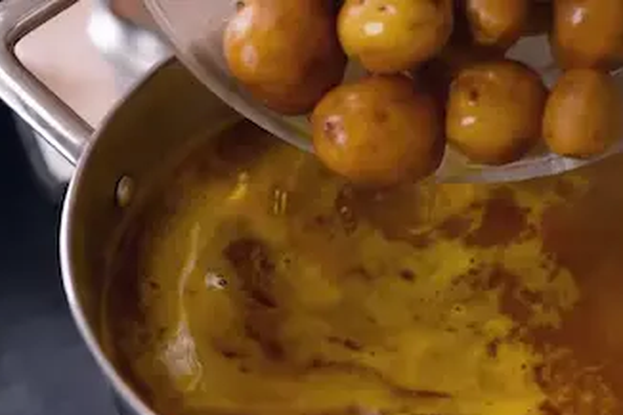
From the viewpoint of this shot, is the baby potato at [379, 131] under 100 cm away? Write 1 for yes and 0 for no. 1
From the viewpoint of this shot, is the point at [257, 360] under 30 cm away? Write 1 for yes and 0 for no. 0
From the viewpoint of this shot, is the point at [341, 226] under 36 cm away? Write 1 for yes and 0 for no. 0
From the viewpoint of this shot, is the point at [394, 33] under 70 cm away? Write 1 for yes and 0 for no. 1
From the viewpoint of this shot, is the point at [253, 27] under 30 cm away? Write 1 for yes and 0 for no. 0
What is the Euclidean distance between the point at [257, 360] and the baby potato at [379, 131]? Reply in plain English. Taking depth into account, the point at [257, 360] and the baby potato at [379, 131] are 136 mm apart.
